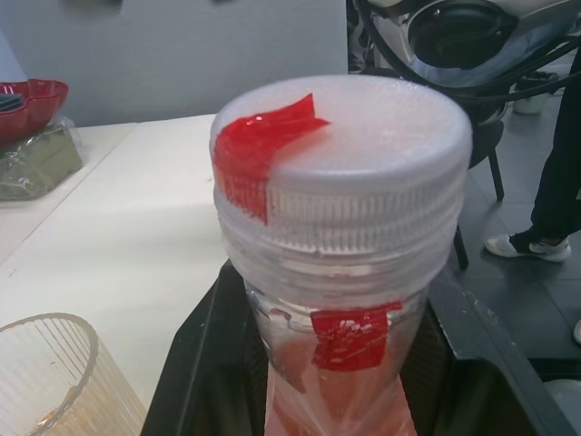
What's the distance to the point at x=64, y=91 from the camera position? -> 50.9 cm
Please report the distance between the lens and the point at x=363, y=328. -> 5.7 cm
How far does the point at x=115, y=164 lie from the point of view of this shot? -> 50.8 cm
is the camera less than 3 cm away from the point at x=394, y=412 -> Nope
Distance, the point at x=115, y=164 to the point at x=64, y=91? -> 13.0 cm
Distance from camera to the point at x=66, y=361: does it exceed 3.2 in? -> Yep
